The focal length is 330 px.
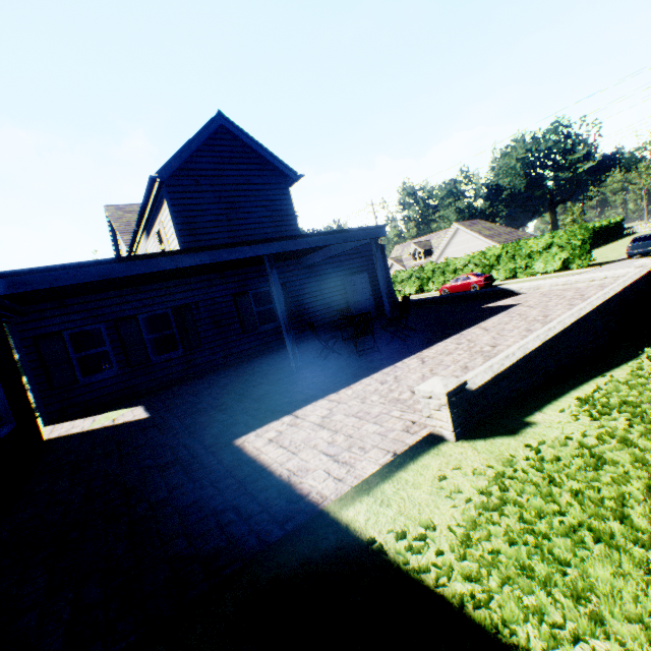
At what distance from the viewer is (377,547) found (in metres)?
2.43

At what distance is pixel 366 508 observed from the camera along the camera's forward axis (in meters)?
3.00

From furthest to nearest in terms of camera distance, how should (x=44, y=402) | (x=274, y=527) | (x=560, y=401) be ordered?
(x=44, y=402), (x=560, y=401), (x=274, y=527)

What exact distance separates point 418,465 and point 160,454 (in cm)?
409

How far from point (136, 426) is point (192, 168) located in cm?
947

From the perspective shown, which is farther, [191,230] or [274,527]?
[191,230]

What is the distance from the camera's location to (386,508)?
9.68 ft

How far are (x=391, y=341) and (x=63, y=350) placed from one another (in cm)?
966

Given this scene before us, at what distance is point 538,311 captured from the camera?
8656 millimetres

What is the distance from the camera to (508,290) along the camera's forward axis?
12688 mm

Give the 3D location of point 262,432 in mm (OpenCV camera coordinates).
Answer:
(-975, 1673, 5074)

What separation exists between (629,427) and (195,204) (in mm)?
13009

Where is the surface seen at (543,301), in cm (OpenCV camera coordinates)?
(658, -72, 981)

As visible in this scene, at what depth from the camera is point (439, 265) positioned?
35.6 m

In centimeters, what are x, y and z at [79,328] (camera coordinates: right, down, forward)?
(-749, 8, 992)

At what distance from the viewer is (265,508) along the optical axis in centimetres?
319

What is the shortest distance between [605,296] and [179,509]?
29.6ft

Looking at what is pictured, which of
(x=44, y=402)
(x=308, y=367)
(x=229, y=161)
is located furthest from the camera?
(x=229, y=161)

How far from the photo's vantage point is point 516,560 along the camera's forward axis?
2.19 meters

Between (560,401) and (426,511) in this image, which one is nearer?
(426,511)

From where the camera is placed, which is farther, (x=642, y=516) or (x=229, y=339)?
(x=229, y=339)

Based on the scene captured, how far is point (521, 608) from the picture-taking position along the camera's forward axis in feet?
6.15

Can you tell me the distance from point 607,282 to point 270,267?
10453mm
